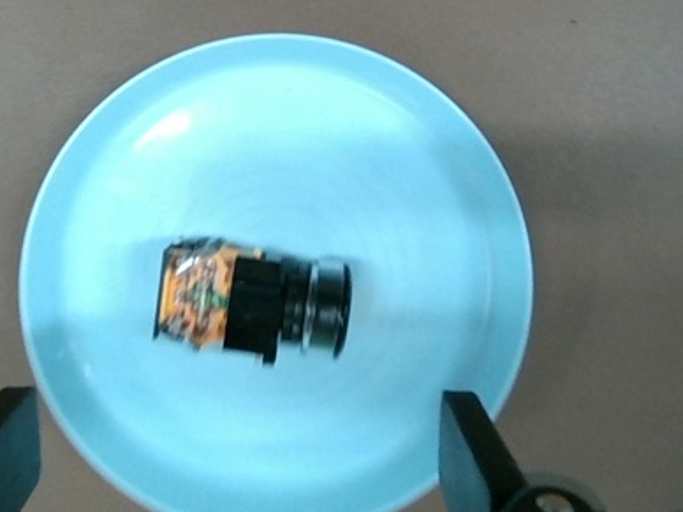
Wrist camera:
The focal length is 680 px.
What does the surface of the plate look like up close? It is smooth and glossy, with a bright reflection near the upper left.
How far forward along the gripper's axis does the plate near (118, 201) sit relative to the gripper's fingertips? around 9.4 cm
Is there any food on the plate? No, there is no food on the plate.
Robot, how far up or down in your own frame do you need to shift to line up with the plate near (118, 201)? 4.3 cm up
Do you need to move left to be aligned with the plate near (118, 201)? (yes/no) yes
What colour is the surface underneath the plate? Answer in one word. Brown
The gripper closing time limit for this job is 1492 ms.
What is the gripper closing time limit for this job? The gripper closing time limit is 1492 ms.
